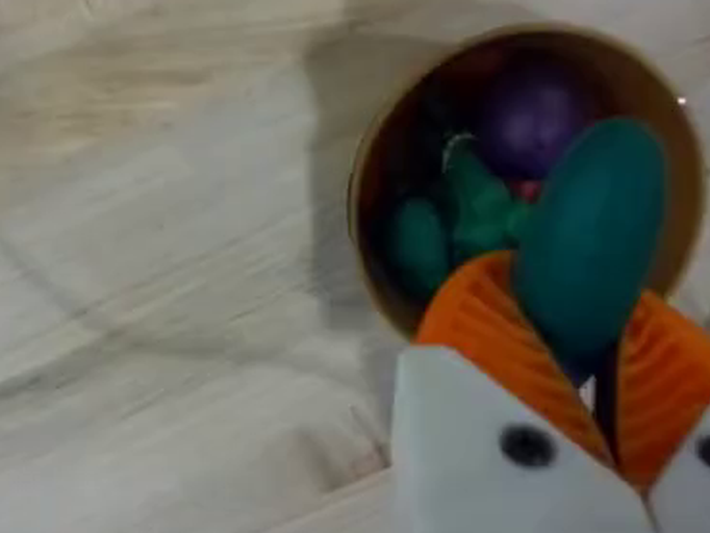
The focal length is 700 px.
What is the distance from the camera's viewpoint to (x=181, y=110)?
13.94 inches

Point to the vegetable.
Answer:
[591,231]

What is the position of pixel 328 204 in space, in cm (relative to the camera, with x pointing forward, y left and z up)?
(36.4, 1.4, 3.2)

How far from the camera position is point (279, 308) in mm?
371

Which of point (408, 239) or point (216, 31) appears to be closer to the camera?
point (408, 239)

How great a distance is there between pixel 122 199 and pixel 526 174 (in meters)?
0.201

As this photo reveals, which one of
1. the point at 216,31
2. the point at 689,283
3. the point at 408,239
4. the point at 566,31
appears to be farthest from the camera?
the point at 689,283

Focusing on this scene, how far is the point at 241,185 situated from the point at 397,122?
9.3 centimetres

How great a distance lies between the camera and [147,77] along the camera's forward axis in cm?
35.1

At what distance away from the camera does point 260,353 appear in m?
0.374

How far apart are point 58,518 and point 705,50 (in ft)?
1.396

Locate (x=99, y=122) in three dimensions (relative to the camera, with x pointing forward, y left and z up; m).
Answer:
(0.353, 0.126, 0.071)

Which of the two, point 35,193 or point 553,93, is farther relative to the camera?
point 35,193

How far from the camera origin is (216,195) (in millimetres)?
361

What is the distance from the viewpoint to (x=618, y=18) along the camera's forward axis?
0.359 m

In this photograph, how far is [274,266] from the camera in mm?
368

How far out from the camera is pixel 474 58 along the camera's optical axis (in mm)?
304

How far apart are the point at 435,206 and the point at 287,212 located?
0.315 ft
